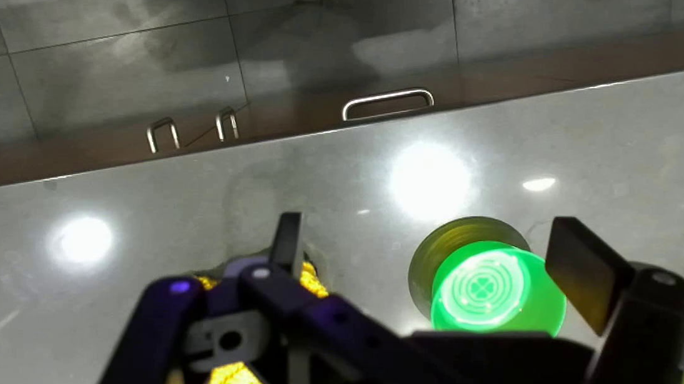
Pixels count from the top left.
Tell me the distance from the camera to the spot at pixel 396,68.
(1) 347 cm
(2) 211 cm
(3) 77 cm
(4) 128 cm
(4)
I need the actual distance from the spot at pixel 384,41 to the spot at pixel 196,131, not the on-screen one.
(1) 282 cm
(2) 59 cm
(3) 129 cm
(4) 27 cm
(2)
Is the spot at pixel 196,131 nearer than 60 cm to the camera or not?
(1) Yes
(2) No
(2)
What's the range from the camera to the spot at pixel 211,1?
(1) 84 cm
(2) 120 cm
(2)
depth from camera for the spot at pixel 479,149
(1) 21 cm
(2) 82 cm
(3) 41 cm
(3)
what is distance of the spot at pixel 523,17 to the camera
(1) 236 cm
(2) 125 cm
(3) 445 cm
(2)
